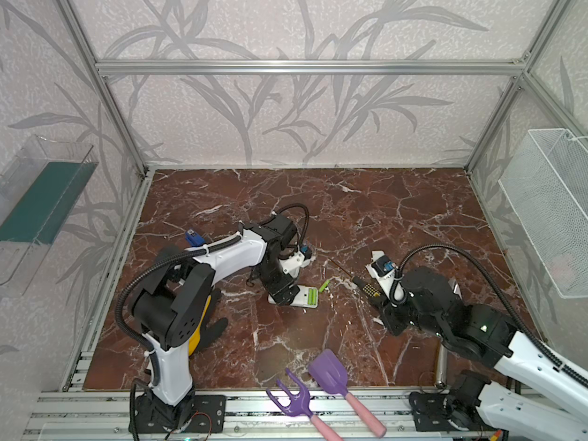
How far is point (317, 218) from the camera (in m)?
1.104
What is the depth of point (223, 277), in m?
0.588
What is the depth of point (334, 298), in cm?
93.9
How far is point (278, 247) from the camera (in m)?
0.734
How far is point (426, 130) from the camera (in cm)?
117.8
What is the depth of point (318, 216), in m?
1.116
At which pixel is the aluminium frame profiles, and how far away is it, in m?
(149, 171), 1.279 m
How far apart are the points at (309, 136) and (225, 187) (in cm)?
34.1
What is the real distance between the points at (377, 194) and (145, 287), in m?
0.848
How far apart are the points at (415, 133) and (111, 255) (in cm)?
107.5
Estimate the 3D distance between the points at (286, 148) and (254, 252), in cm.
64.6
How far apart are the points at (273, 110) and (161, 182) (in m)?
0.471
